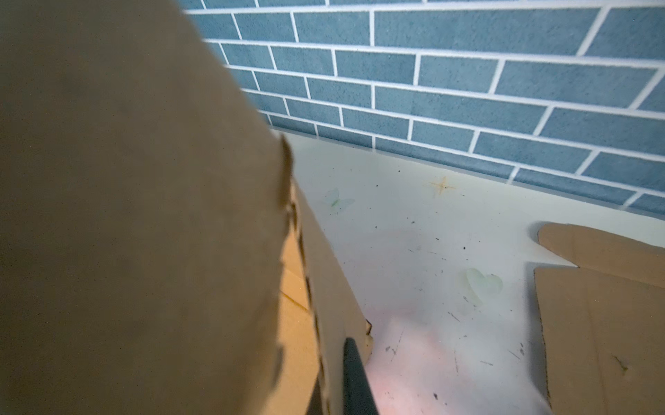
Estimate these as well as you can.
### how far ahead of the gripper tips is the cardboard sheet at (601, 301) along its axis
96 mm

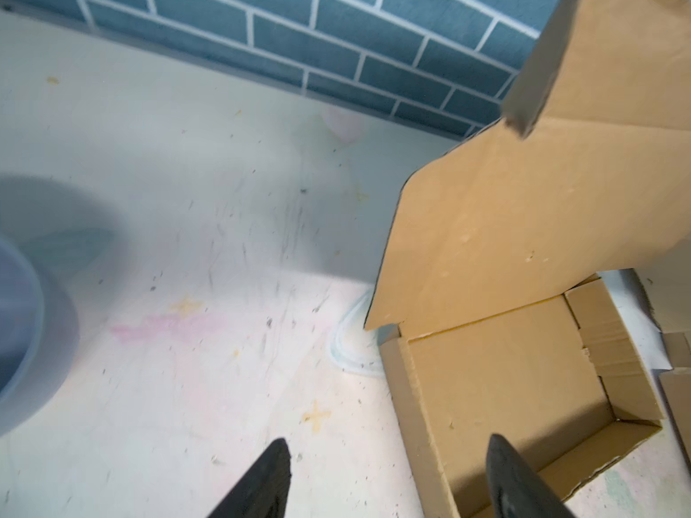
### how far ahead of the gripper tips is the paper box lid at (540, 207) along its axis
133 mm

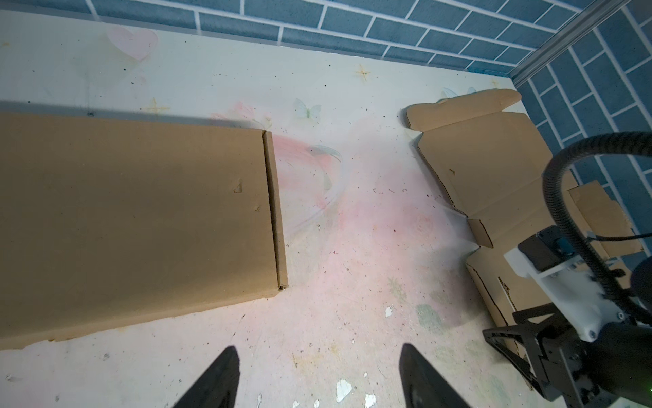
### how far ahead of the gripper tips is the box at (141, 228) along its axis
108 mm

